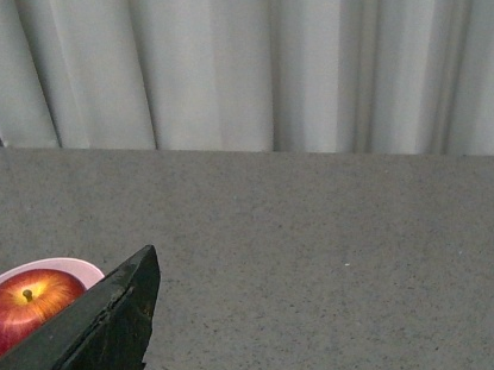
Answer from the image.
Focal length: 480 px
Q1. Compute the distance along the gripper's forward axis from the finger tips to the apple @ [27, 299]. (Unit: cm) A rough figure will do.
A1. 17 cm.

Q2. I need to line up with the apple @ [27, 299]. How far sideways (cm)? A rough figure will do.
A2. Left: 22 cm.

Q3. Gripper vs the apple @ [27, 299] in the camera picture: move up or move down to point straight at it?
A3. Down.

